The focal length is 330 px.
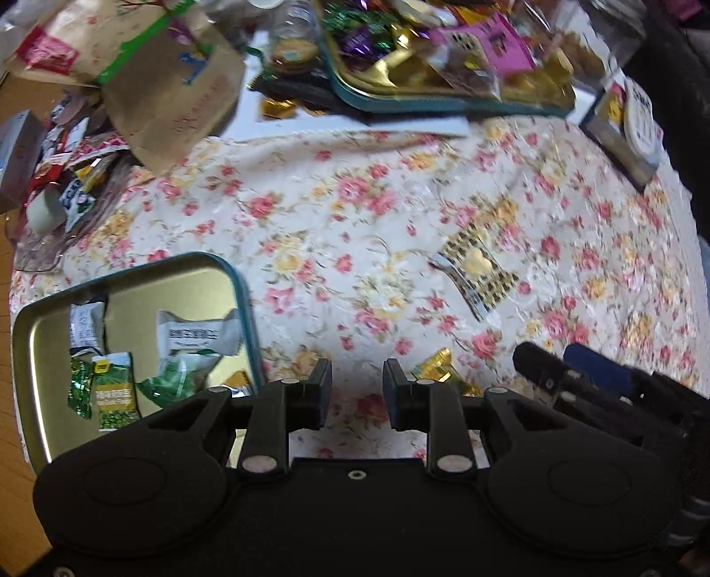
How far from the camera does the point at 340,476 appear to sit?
5.9 cm

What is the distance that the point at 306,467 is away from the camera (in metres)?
0.061

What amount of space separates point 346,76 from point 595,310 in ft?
1.064

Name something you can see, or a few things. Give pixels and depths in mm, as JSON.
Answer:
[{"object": "paper bag", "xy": [163, 80], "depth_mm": 219}, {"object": "checkered gold packet", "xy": [477, 268], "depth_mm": 258}, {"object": "teal-rimmed tin lid", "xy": [132, 284], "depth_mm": 258}]

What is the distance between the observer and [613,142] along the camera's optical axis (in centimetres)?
29.8

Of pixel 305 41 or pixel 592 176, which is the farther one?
pixel 592 176

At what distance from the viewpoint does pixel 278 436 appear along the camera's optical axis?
71 millimetres

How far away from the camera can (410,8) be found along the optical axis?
0.775ft

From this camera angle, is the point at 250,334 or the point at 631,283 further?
the point at 631,283

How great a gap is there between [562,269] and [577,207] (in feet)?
0.253

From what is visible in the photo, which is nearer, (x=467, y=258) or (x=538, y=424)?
(x=538, y=424)

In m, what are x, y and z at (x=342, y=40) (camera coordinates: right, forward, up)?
(-0.015, 0.238, 0.225)

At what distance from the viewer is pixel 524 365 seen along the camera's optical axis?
0.156m

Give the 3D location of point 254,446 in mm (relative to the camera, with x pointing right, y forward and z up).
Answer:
(-23, 67, -36)

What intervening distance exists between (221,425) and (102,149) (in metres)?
0.322

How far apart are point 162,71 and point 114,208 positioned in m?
0.141

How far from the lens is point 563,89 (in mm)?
289

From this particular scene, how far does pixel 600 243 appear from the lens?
0.950 feet
